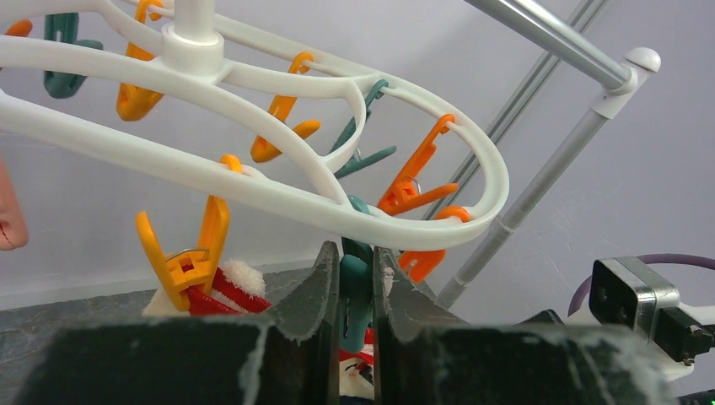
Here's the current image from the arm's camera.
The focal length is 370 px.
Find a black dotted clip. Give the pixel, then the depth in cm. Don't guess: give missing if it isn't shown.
missing

